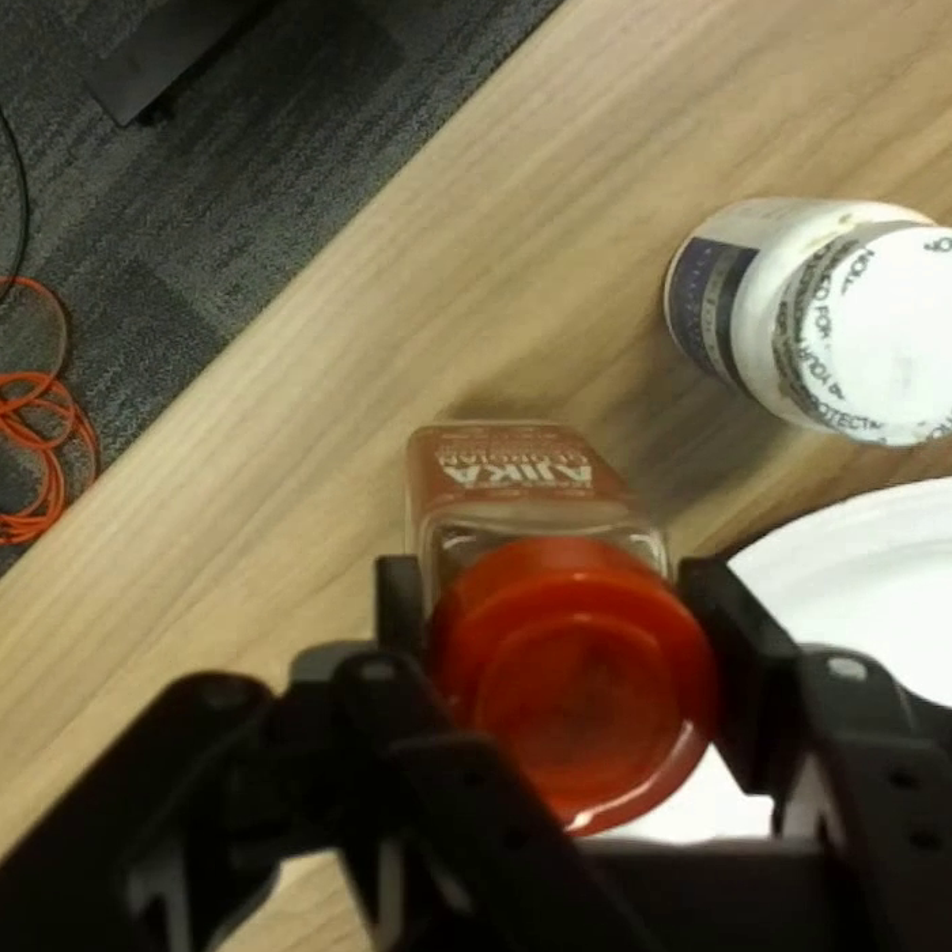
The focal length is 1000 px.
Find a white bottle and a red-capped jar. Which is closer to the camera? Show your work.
White bottle: at (841, 305), depth ≈ 17.6 cm
Red-capped jar: at (569, 658), depth ≈ 14.5 cm
Comparison: 14.5 < 17.6
Closer to the camera: red-capped jar
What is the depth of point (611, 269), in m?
0.257
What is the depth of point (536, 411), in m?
0.268
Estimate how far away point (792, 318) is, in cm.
18.2
